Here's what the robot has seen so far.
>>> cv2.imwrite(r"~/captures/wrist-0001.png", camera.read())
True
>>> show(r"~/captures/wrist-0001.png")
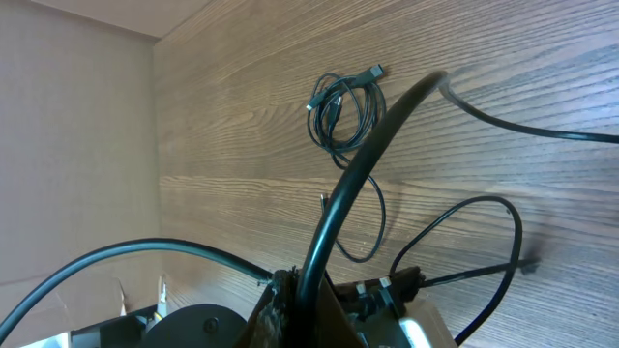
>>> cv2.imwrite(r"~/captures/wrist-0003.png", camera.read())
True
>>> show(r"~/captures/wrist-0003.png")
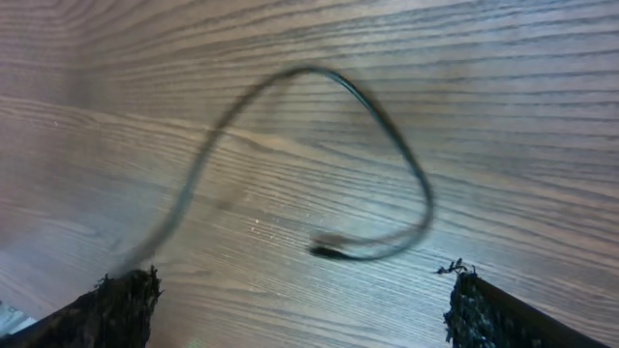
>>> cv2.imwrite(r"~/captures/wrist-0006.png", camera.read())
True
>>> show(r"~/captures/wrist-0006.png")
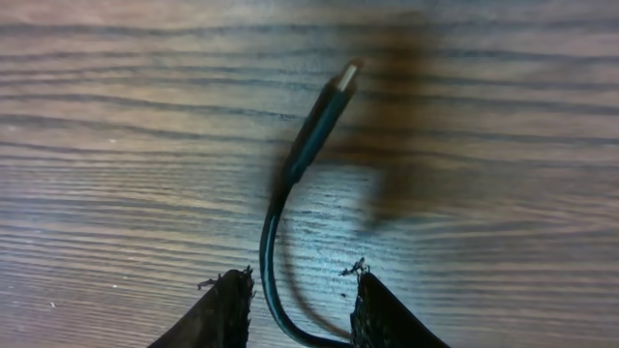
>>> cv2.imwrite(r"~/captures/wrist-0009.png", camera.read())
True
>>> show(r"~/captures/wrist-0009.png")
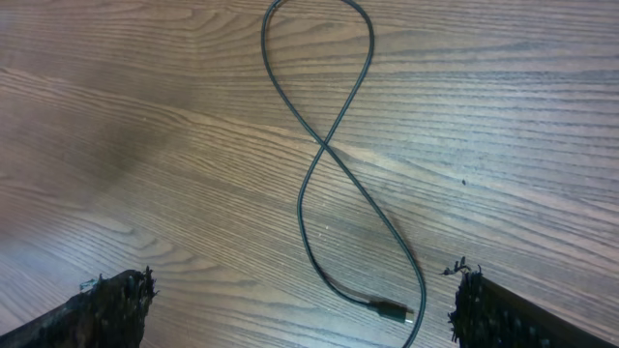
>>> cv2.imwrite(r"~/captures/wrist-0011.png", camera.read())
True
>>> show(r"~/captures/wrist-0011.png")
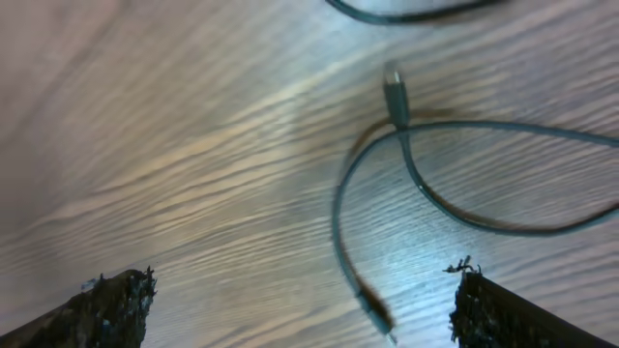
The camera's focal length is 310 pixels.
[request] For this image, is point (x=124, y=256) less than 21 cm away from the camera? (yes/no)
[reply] No
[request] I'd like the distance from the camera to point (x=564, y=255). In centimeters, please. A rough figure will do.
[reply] 20
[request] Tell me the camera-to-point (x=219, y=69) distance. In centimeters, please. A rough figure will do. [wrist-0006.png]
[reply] 10
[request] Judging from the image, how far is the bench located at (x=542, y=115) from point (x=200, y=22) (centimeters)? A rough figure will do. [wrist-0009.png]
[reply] 37
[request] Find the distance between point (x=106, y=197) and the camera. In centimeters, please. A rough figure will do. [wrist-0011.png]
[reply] 27
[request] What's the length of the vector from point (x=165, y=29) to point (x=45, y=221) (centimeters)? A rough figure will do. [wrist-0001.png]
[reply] 54
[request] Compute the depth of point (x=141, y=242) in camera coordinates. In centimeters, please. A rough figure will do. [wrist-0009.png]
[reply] 39
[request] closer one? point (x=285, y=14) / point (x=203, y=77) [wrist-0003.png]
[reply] point (x=285, y=14)
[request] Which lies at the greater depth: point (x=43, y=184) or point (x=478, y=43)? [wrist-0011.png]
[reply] point (x=43, y=184)
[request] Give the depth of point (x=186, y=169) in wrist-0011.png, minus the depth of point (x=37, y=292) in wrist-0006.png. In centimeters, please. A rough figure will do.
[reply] 9
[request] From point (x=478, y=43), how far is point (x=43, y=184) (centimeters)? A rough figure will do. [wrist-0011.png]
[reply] 36
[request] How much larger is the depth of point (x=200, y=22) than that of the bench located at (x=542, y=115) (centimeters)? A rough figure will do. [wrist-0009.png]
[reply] 12
